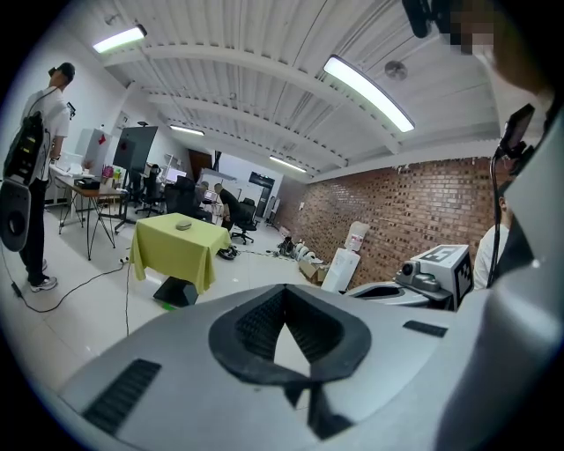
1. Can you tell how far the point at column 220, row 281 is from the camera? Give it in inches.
That's 61.8 in.
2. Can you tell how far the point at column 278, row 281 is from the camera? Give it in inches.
That's 82.7 in.
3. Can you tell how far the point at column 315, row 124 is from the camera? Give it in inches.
That's 87.5 in.
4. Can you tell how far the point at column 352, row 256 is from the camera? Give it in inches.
That's 74.5 in.
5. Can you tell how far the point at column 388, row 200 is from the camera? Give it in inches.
That's 69.8 in.
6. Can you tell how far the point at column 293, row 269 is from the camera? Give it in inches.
That's 107.8 in.
